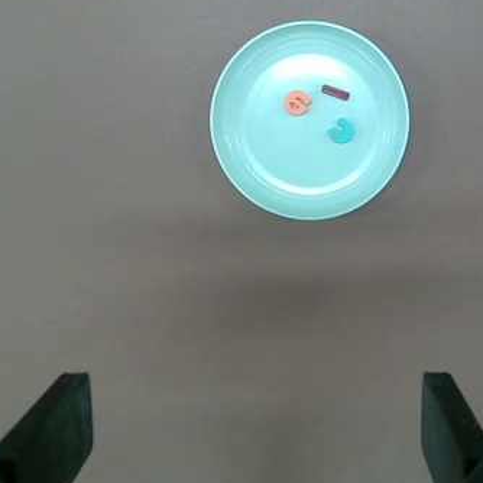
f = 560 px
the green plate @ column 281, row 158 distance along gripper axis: 42.2 cm
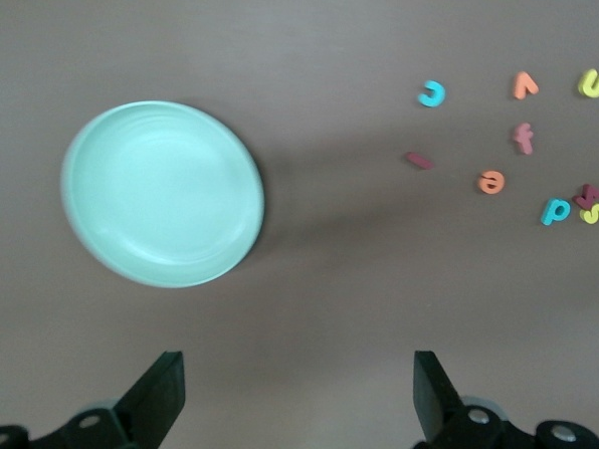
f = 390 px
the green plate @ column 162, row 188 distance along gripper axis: 25.5 cm
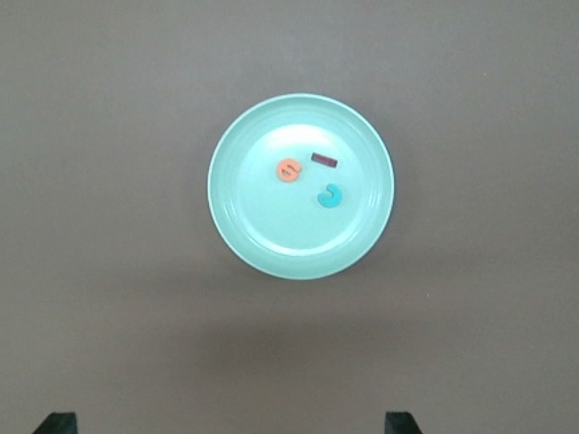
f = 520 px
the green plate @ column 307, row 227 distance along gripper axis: 41.6 cm
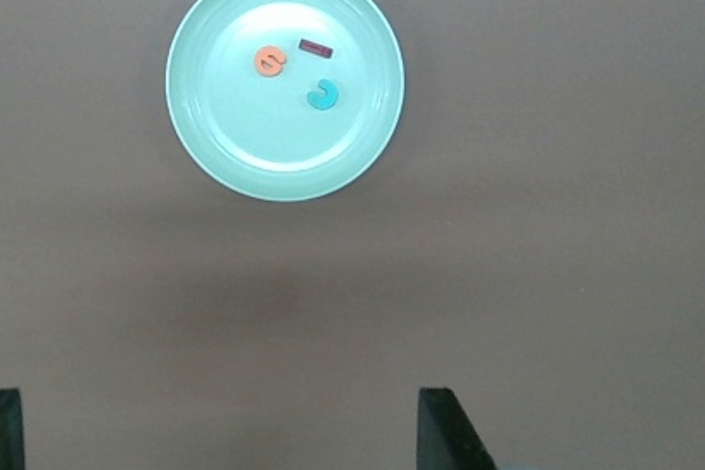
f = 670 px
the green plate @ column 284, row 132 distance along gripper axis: 42.0 cm
